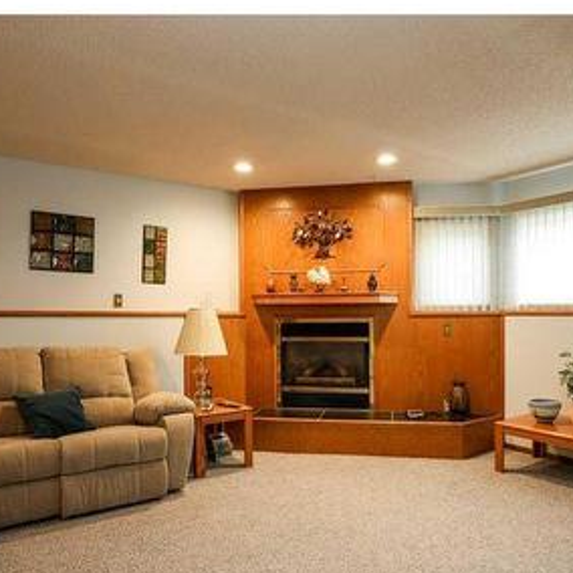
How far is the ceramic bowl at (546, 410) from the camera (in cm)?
380.1
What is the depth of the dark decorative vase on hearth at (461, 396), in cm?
460.9
